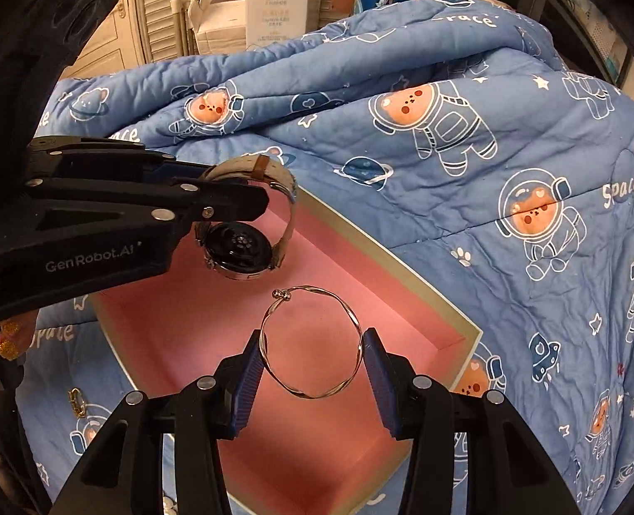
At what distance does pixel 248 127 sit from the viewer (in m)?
0.253

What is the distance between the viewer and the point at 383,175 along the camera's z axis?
228mm

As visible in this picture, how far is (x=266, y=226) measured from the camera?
0.652 ft

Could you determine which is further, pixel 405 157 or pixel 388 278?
pixel 405 157

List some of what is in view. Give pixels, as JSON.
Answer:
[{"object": "pink box", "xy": [393, 254]}]

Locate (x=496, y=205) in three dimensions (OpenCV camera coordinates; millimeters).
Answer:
(155, -47, 179)

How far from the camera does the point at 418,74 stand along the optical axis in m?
0.206

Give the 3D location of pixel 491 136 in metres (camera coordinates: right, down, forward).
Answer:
(0.138, -0.098, 0.151)

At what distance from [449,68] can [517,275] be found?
0.738 ft

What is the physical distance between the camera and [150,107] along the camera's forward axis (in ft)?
0.674

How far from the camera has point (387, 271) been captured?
15.1cm

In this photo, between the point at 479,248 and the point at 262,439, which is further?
the point at 479,248

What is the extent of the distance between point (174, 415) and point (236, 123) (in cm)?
25.6

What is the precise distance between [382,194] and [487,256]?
11.4 centimetres

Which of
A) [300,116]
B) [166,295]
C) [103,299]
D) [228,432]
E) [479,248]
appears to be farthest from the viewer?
[300,116]

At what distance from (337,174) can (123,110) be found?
25.6 cm

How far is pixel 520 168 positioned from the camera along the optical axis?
15.3cm

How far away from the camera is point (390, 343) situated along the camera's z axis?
16.2 cm
